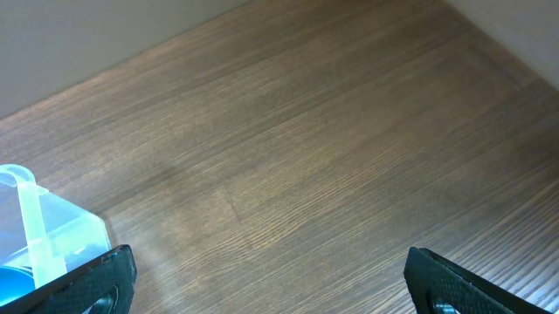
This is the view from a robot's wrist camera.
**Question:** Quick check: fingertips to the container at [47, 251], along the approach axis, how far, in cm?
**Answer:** 10.2

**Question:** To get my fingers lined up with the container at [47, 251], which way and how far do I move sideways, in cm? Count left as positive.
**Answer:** 18.7

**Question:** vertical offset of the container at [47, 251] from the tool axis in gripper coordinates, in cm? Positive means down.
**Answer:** 9.5

